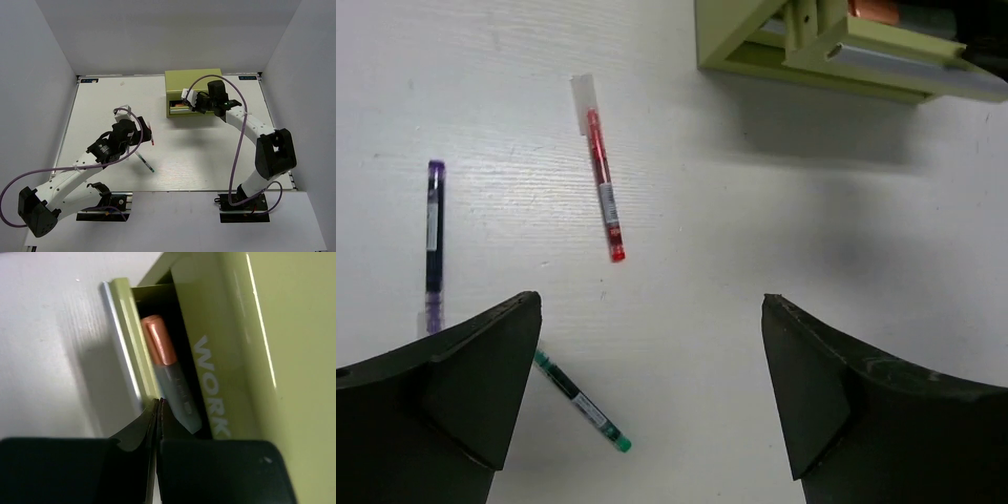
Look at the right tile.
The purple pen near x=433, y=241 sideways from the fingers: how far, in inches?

5.6 inches to the left

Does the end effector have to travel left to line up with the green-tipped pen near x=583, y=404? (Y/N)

Y

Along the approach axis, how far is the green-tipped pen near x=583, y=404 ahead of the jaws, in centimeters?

2.1 centimeters

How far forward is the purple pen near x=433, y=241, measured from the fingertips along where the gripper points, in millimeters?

89 millimeters

